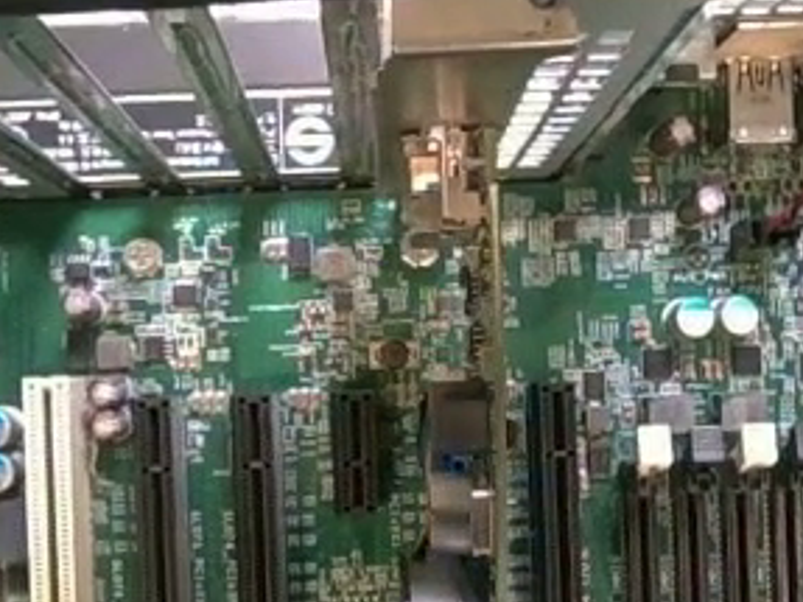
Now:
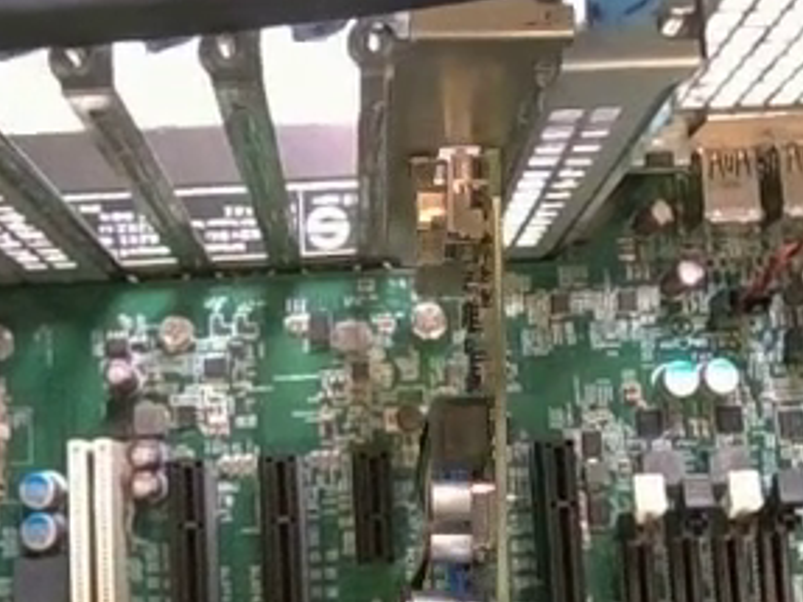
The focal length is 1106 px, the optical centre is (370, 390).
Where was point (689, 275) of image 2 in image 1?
[710, 203]
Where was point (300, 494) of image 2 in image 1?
[276, 435]
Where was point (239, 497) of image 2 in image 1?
[210, 436]
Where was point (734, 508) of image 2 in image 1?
[746, 463]
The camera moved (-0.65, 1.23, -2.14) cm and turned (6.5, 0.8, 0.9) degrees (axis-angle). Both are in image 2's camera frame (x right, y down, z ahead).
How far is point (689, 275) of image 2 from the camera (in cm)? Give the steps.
Match in image 1: (710, 203)
Lens distortion: small
Without the rotation = (710, 203) rotated by (-6.5, -0.8, -0.9) degrees = (687, 326)
Parallax in y = 326 - 275 = 51 px
Pixels from centre = 326 - 390 = -64 px
Depth = (focal length * move down - pixels from centre * move ahead) / parallax = (1106 * 1.23 - (-64) * (-2.14)) / 51 = (1360.38 - 136.96) / 51 = 1223.42 / 51 = 24.0 cm
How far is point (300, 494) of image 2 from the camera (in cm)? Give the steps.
Match in image 1: (276, 435)
Lens distortion: small
Without the rotation = (276, 435) rotated by (-6.5, -0.8, -0.9) degrees = (261, 564)
Parallax in y = 564 - 494 = 70 px
Pixels from centre = 564 - 390 = 174 px
Depth = (focal length * move down - pixels from centre * move ahead) / parallax = (1106 * 1.23 - 174 * (-2.14)) / 70 = (1360.38 - (-372.36)) / 70 = 1732.74 / 70 = 24.8 cm
